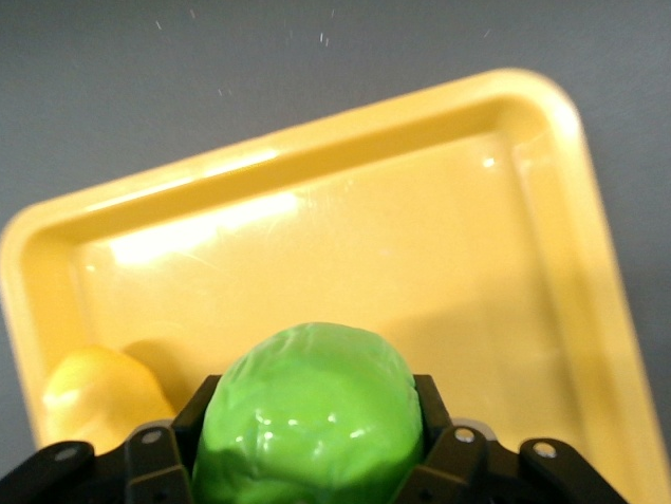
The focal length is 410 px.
[request] Report the depth value at the bright-green apple at 309,415. Answer in centimeters. Just the number.
[reply] 10.5
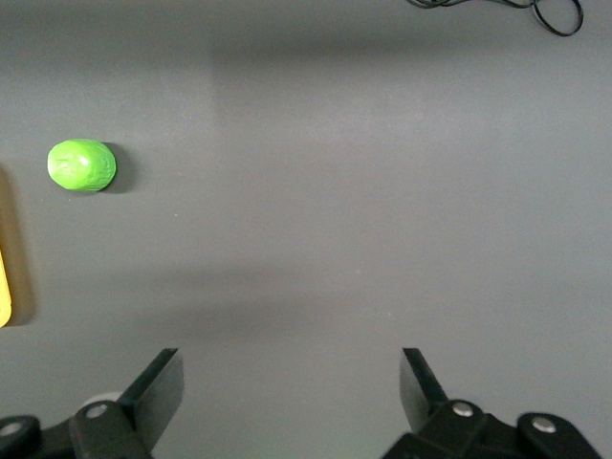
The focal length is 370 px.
[request] Report the depth value at pixel 118,367. Answer in centimeters. Just the number.
[reply] 61.2
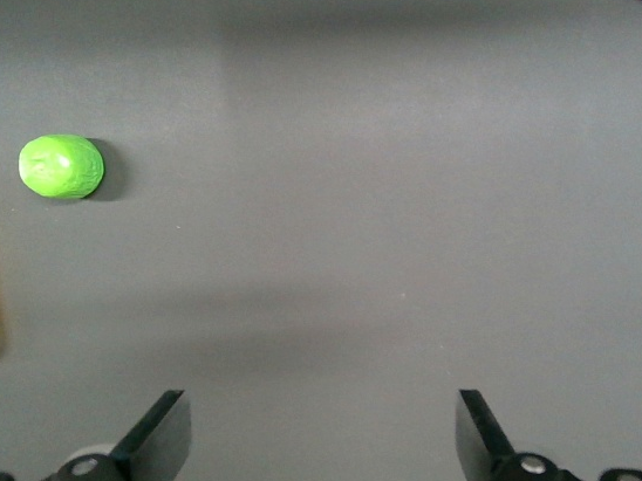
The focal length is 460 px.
[request] Report the depth value at pixel 277,350. Answer in centimeters. Just the number.
[reply] 59.4
